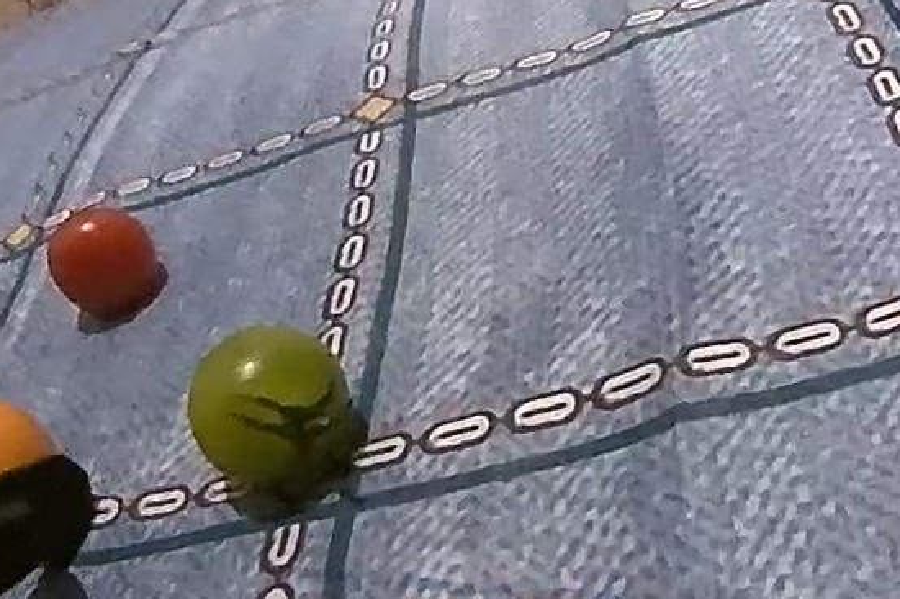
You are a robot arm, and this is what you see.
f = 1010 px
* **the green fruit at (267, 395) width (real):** 2.9 centimeters.
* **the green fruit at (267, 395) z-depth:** 16.9 centimeters.
